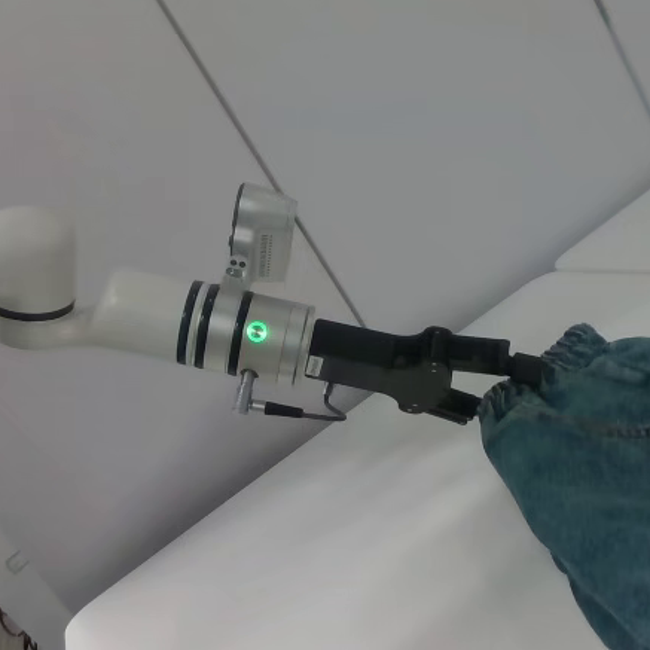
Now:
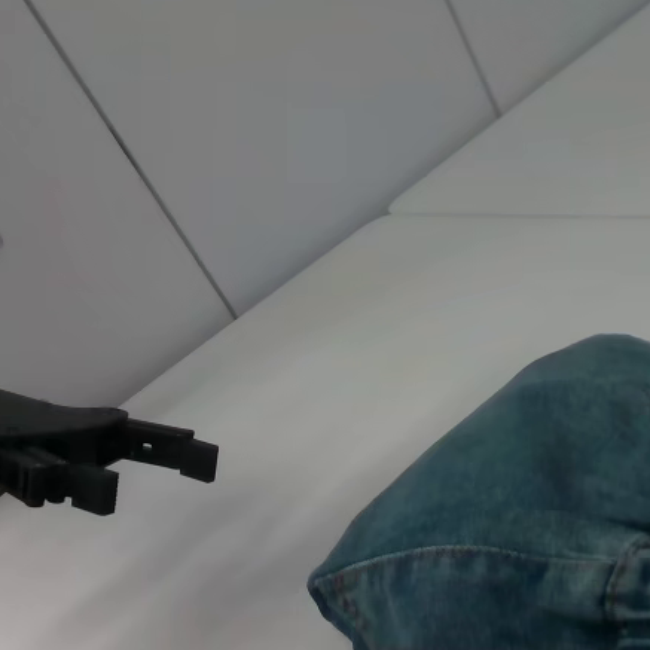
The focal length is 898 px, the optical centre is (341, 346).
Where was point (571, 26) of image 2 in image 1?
out of view
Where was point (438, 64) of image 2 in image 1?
[607, 114]
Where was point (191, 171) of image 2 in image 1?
[352, 229]
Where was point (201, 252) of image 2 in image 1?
[360, 308]
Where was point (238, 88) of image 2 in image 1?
[401, 146]
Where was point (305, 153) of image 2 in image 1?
[467, 209]
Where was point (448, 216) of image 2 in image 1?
[619, 272]
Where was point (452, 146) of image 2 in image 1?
[623, 197]
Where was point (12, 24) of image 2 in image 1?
[188, 93]
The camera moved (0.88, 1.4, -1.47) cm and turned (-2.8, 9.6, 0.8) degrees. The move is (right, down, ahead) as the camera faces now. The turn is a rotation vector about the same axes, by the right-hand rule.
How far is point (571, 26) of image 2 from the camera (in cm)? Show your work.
Same point in image 1: out of view, so can't triangulate
Depth ≈ 102.6 cm
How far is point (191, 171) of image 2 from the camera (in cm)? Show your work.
Same point in image 1: (352, 229)
Lens distortion: small
Corrected for the turn = (352, 229) rotated by (2.8, -9.6, -0.8) degrees = (198, 183)
Parallax in y = 183 - 171 = 12 px
Pixels from centre = 183 - 346 = -163 px
Depth = (focal length · move down - pixels from centre · move ahead) / parallax = (898 · 1.4 - (-163) · (-1.47)) / 12 = (1257.2 - 239.61) / 12 = 1017.59 / 12 = 84.8 cm
